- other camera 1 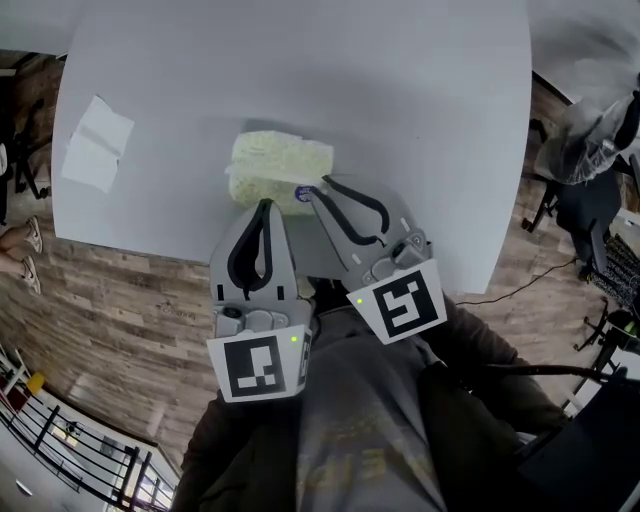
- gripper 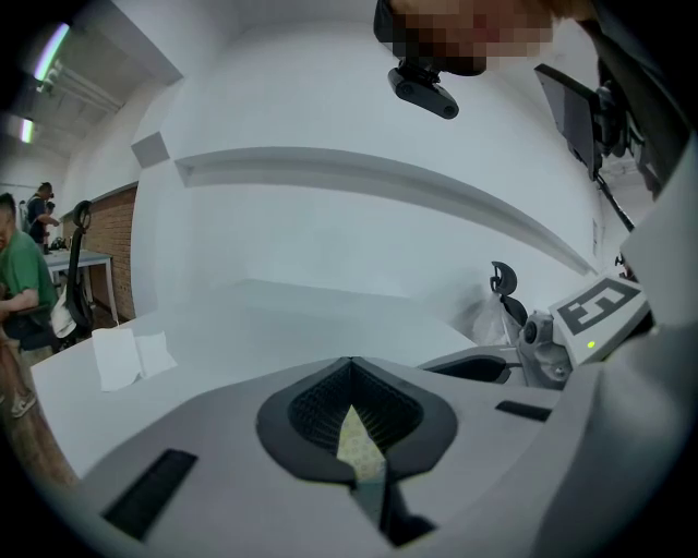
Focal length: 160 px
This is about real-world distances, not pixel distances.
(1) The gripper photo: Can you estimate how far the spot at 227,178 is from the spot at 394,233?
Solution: Approximately 110.5 cm
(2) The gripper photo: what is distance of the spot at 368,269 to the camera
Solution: Approximately 95.1 cm
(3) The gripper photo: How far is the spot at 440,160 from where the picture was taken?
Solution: Approximately 72.1 cm
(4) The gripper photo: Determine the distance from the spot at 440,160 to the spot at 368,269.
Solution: Approximately 74.6 cm
